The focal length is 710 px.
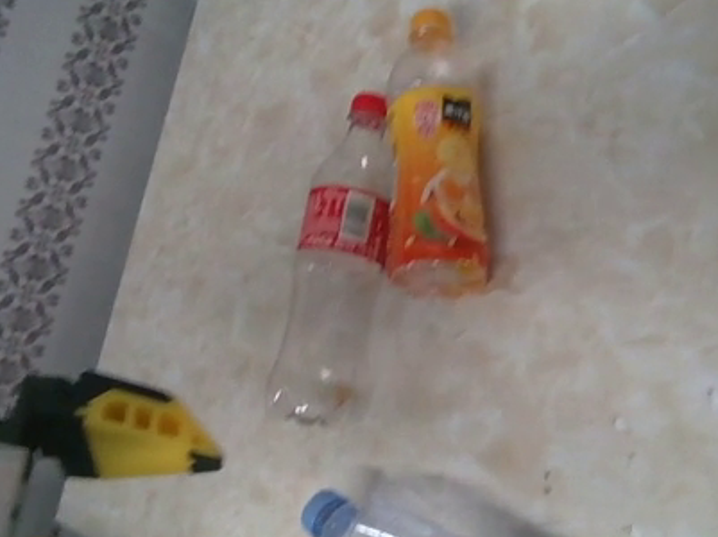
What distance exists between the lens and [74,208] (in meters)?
0.85

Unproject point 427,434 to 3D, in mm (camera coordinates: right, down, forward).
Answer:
(44, 106, 445)

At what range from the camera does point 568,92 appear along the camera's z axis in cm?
44.7

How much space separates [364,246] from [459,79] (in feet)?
0.46

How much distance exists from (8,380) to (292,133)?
43.1 cm

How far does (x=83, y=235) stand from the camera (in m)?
0.85

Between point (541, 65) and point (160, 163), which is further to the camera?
point (160, 163)

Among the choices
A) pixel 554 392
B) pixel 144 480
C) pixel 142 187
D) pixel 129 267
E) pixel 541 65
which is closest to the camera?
pixel 554 392

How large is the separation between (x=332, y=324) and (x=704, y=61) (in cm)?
28.3

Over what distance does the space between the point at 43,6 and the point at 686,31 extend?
70.9cm

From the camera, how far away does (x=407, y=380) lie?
471 mm

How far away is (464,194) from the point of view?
1.403 ft

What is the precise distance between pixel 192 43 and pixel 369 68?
1.136 ft

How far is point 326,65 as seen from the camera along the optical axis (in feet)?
2.13

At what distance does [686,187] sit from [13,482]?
0.34 m

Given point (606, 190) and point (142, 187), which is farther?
point (142, 187)

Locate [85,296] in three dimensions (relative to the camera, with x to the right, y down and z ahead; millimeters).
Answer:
(-321, 34, 854)

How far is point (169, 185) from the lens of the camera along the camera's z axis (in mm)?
800

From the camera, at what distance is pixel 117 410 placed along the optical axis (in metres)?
0.31

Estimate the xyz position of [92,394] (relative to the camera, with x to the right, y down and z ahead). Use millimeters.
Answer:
(-112, 54, 303)

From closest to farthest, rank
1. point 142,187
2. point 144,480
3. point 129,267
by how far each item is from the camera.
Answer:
point 144,480
point 129,267
point 142,187

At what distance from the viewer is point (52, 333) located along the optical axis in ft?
2.72
